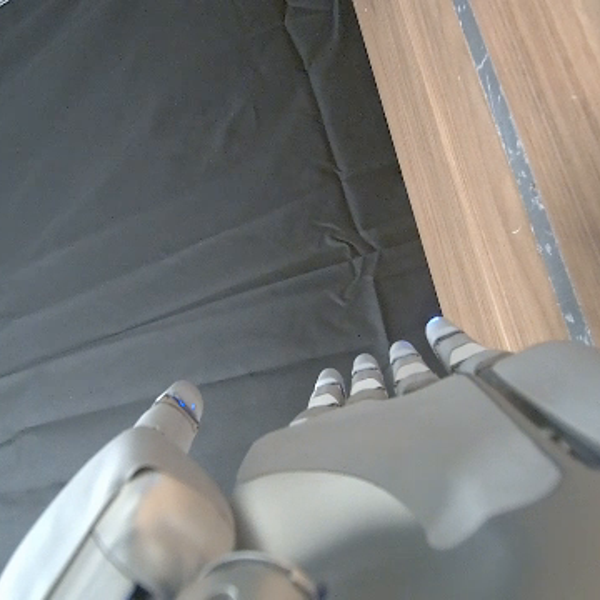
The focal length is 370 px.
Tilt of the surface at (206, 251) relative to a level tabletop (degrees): 89°
